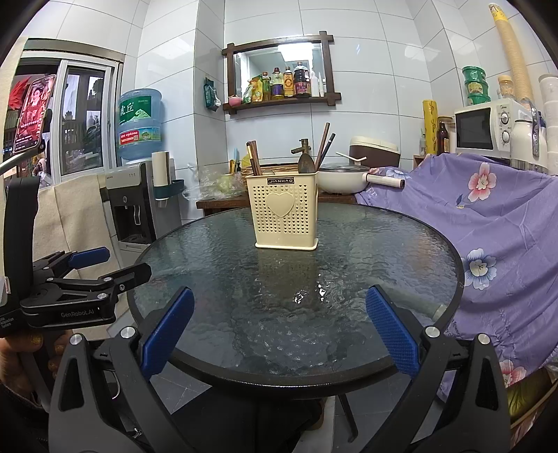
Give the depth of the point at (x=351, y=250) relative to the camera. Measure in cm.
roughly 42.8 cm

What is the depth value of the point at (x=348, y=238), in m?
roughly 0.486 m

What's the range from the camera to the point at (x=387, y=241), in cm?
roughly 45.0 cm

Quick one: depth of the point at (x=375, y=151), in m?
roughly 1.021 m

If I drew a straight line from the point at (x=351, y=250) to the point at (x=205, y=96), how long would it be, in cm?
roughly 116.8 cm

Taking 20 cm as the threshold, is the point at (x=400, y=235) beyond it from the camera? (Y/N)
Y

